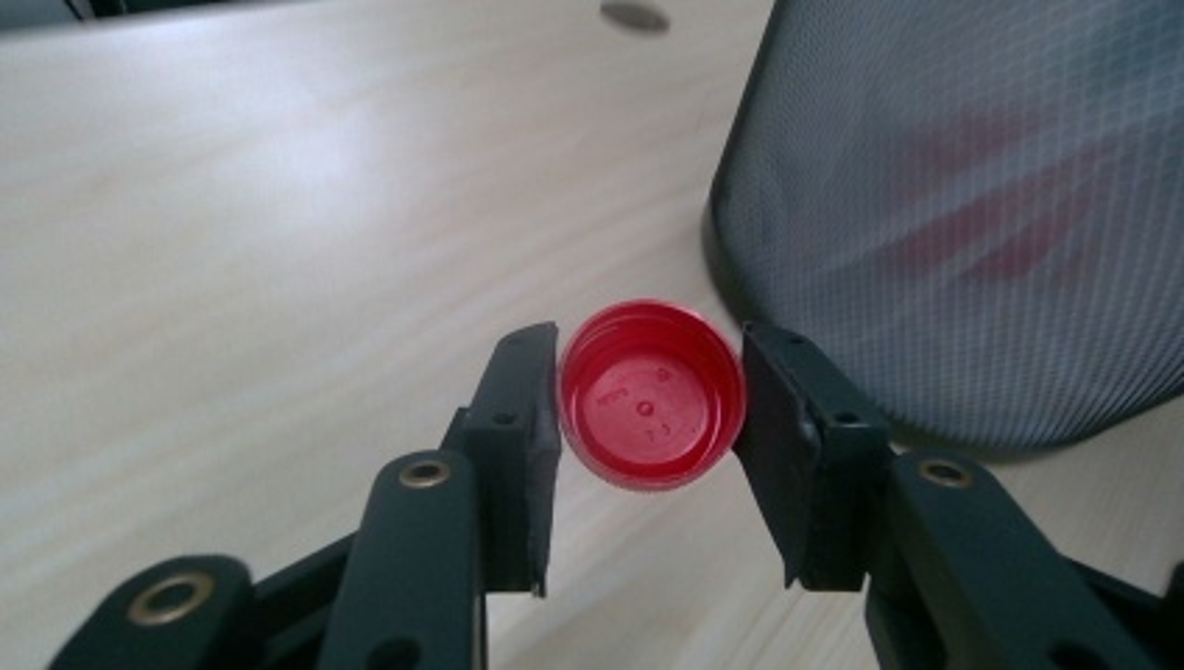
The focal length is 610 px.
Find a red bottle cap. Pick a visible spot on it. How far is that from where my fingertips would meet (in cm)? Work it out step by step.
Where the fingertips would meet: at (644, 375), depth ≈ 11.4 cm
Red bottle cap: at (649, 395), depth ≈ 9.5 cm
Ahead = object depth - fingertip depth = 9.5 - 11.4 = -1.9 cm
Right of the fingertips ≈ -0.1 cm
Down from the fingertips ≈ 0.2 cm
Total distance = √(ahead² + right² + down²) = √((-1.9)² + (-0.1)² + 0.2²) = 1.9 cm
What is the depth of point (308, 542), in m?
0.161
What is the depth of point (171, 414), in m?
0.175
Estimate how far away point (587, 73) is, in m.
0.343
